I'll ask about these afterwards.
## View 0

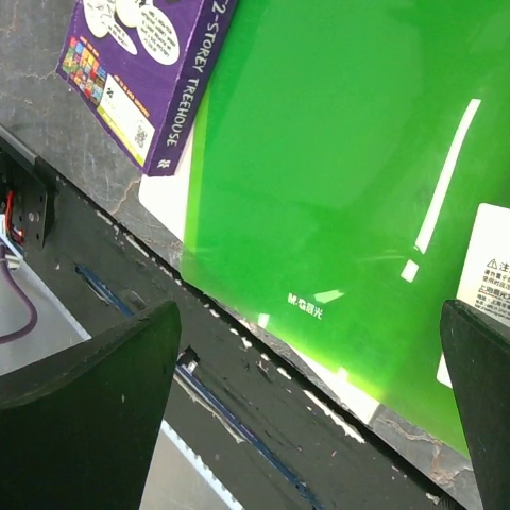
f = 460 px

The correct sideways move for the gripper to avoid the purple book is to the right.
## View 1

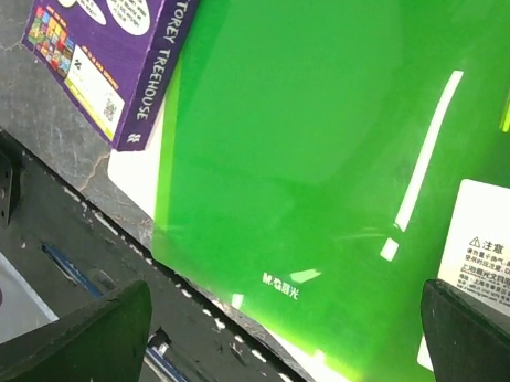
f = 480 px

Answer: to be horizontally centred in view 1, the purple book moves right.
